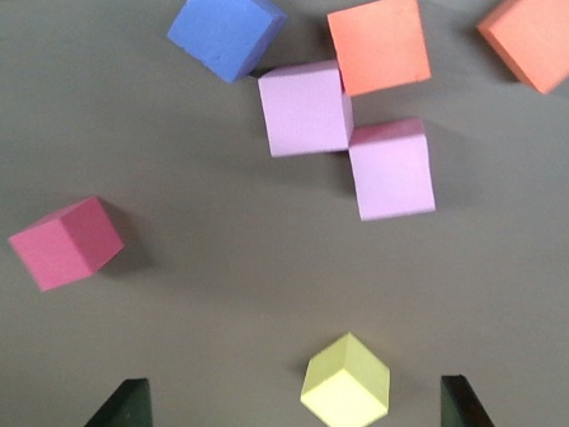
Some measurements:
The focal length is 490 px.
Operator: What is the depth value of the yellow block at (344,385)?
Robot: 46.3 centimeters.
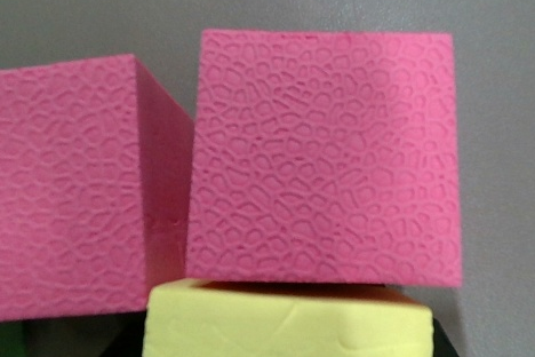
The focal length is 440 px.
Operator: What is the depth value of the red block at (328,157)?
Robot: 10.0 centimeters.
